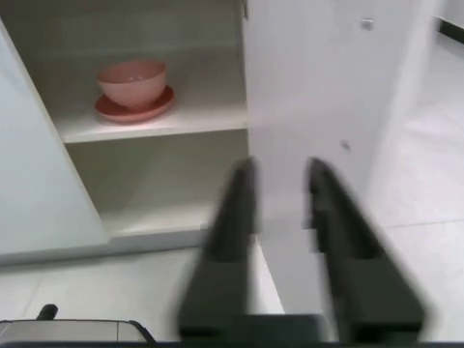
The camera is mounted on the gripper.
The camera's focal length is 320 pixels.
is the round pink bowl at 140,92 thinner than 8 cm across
No.
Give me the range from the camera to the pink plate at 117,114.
64.9 cm.
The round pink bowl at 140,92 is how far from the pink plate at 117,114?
6.9 cm.
